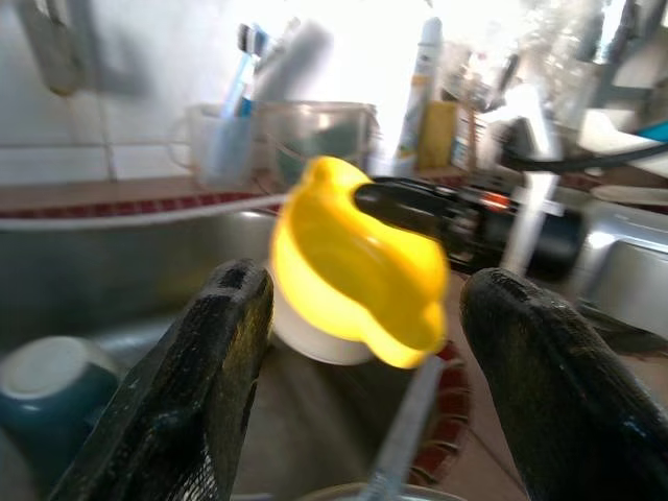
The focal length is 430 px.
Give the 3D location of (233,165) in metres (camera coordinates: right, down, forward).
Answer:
(-0.110, -0.088, 0.442)

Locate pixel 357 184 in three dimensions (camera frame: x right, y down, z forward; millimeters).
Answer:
(14, -46, 299)

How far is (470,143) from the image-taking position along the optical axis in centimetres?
60.9

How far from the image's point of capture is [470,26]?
1.719ft

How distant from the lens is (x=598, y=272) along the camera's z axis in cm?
22.5

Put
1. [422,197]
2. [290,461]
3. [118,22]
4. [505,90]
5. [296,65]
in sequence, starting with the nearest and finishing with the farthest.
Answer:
1. [422,197]
2. [290,461]
3. [118,22]
4. [296,65]
5. [505,90]

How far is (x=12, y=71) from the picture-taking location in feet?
1.23

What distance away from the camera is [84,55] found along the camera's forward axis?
393 millimetres

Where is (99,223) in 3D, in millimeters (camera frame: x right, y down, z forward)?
(-215, -22, 377)

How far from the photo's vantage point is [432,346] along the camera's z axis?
210mm

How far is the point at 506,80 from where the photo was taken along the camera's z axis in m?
0.54

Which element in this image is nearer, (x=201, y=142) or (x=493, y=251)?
(x=493, y=251)

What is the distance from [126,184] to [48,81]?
13.2cm

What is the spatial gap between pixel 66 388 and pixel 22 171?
246 millimetres

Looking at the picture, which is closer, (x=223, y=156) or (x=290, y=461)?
(x=290, y=461)

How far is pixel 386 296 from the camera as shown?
26.2 centimetres

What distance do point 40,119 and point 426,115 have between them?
45.0cm

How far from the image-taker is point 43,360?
306 millimetres

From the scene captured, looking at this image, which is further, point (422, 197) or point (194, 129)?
point (194, 129)

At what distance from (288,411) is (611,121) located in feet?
2.30

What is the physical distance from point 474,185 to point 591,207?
0.07m

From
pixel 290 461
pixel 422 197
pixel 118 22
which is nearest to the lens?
pixel 422 197

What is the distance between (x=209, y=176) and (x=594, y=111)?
632mm
